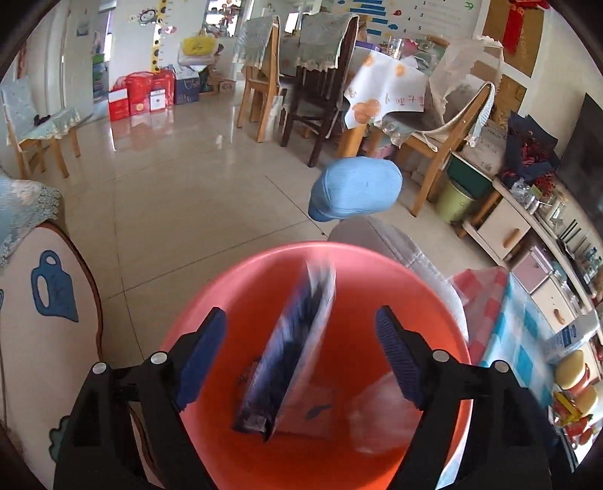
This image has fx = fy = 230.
Guess how far pixel (406,221) is from the lens.
A: 1758 mm
B: 1190 mm
C: 3839 mm
D: 2598 mm
B
Of the blue cap seen at (354,189) and the coral-red plastic basin seen at (422,302), which lies nearer to the camera?
A: the blue cap
B: the coral-red plastic basin
B
Quick one: depth of pixel (214,112)?
A: 1847 mm
B: 3275 mm
A
